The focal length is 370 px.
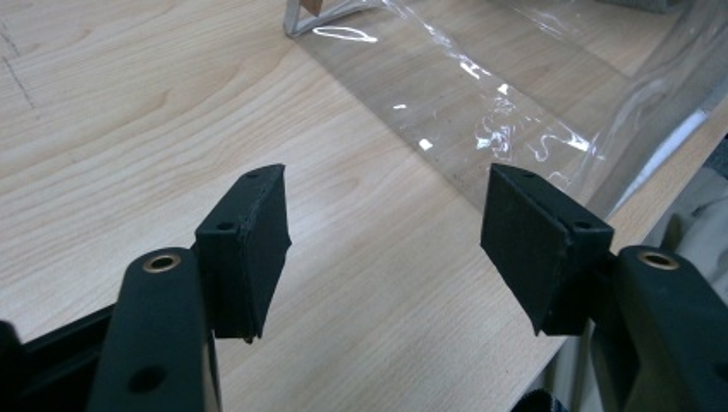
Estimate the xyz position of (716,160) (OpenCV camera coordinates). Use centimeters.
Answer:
(29.8, -3.9, 31.3)

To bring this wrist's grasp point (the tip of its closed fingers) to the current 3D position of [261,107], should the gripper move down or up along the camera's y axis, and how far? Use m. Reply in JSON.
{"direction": "up", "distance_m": 0.058}

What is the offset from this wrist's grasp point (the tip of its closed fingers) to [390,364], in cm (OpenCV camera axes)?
(0.6, 7.1, 4.8)

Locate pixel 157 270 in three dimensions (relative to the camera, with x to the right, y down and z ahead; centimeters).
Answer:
(-4.0, 1.2, 7.1)

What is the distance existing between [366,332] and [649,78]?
0.303m

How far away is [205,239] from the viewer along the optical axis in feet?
0.247

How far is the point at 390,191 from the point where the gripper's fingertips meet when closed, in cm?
10.0

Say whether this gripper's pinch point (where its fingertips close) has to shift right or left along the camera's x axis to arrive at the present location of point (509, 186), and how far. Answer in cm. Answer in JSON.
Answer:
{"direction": "right", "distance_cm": 3.3}

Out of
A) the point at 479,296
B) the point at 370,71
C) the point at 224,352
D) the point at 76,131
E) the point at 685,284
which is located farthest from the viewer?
the point at 370,71

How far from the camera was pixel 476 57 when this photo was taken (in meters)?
0.288

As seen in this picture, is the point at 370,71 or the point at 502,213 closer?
the point at 502,213

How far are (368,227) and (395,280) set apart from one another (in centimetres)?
3.2

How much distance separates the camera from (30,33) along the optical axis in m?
0.262

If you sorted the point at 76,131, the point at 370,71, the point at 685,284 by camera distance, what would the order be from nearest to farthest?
the point at 685,284 → the point at 76,131 → the point at 370,71

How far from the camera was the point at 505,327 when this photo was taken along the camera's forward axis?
0.169 metres

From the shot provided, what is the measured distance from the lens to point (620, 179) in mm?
226

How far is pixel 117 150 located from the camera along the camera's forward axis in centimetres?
20.9

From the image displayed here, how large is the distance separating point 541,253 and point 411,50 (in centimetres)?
24.2

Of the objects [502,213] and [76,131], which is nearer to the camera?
[502,213]

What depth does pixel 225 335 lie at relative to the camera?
0.082 meters

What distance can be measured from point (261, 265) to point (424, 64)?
0.771 feet

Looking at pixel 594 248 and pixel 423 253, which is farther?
pixel 423 253

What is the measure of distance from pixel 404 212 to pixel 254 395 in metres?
0.110

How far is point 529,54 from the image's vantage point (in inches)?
11.71

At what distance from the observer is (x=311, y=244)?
0.184 metres

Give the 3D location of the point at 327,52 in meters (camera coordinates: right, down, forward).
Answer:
(-0.028, -0.115, 0.277)

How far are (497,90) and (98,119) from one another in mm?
260
